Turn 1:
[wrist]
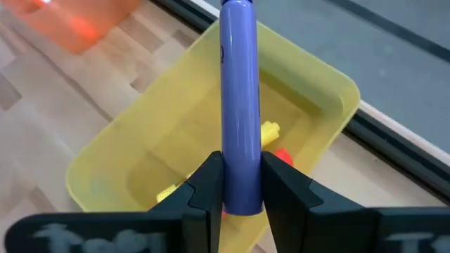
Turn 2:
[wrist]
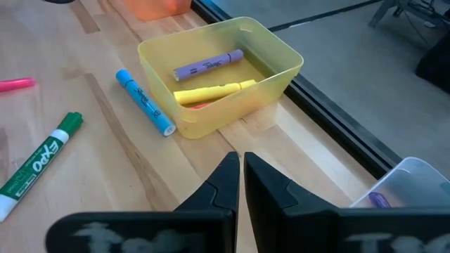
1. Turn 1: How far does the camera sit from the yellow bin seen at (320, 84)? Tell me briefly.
Maybe 18.2 centimeters.
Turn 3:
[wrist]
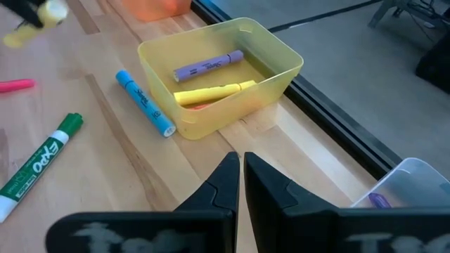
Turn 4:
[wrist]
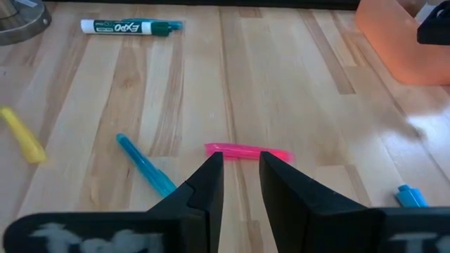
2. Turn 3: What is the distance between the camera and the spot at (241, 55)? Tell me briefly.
It's 37.3 centimeters away.
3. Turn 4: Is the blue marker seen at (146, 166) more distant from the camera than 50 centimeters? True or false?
False
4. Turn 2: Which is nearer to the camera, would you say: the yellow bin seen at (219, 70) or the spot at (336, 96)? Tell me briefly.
The yellow bin seen at (219, 70) is in front.
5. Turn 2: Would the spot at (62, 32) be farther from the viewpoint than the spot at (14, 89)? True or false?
True
